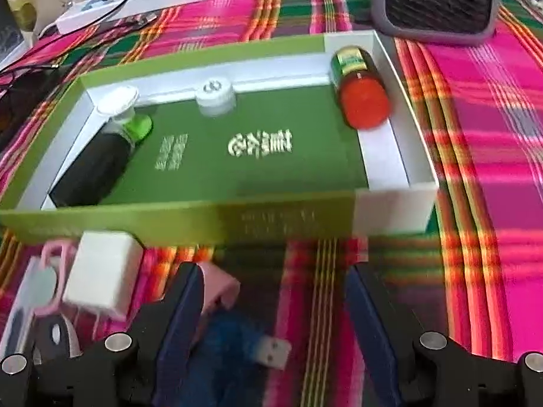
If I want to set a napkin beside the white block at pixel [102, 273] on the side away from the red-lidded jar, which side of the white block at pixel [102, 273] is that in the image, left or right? left
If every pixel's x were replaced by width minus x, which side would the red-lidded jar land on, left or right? left
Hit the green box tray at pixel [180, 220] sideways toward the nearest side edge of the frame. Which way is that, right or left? left
